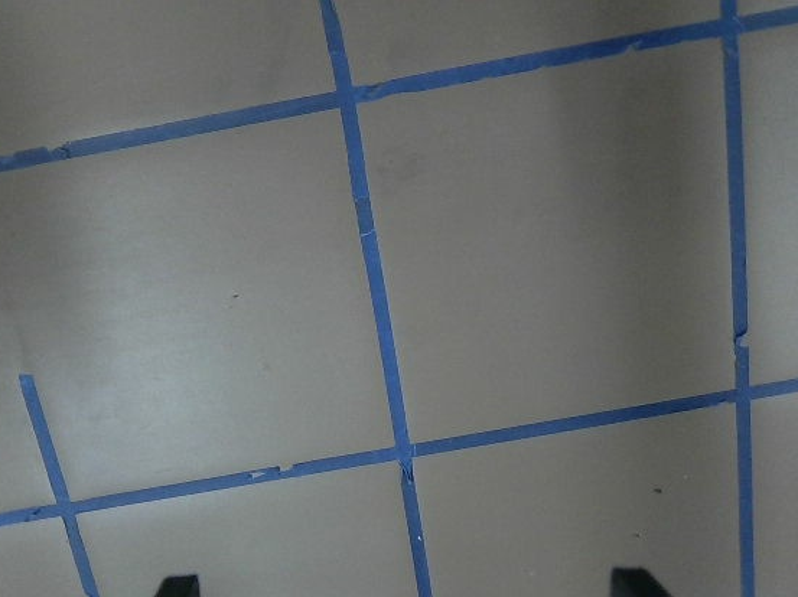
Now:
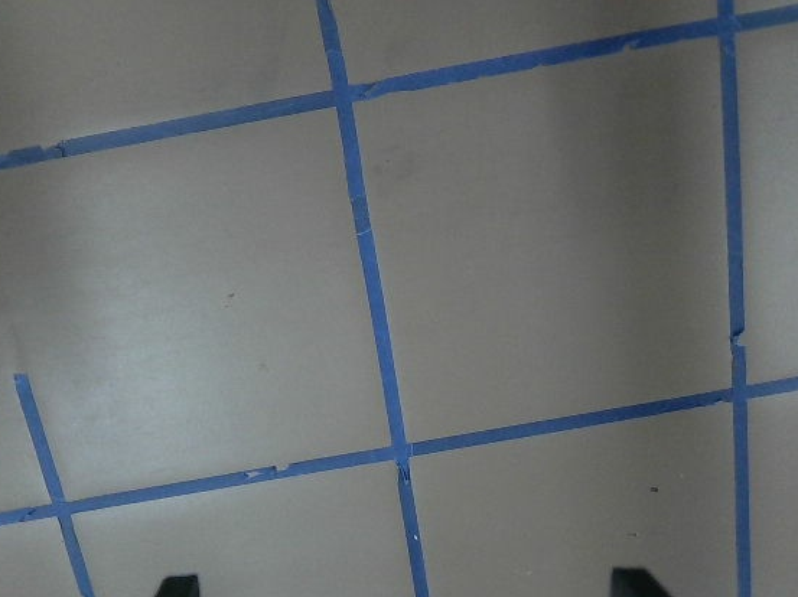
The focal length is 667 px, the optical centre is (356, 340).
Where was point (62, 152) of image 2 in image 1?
[67, 153]
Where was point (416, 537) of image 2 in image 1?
[419, 537]
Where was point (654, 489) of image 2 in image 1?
[657, 490]
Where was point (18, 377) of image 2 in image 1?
[23, 377]
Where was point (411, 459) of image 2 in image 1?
[415, 459]
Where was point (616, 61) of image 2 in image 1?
[620, 62]
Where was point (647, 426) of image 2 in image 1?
[650, 426]
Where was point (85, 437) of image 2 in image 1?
[90, 437]
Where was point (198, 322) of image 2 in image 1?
[202, 322]
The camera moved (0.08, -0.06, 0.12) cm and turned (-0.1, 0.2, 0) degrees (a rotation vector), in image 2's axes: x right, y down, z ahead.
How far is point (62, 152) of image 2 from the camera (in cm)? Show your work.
Match in image 1: (67, 153)
Lens distortion: small
With the camera's turn undone = (67, 153) rotated by (0.1, -0.2, 0) degrees = (64, 151)
Shift in x = 64 − 62 = 2 px, too small to triangulate
Depth by eye ≈ 41.6 cm
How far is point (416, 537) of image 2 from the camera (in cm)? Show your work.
Match in image 1: (419, 537)
Lens distortion: small
With the camera's turn undone = (419, 537) rotated by (0.1, -0.2, 0) degrees = (417, 536)
Shift in x = 417 − 416 = 1 px, too small to triangulate
Depth by eye ≈ 48.7 cm
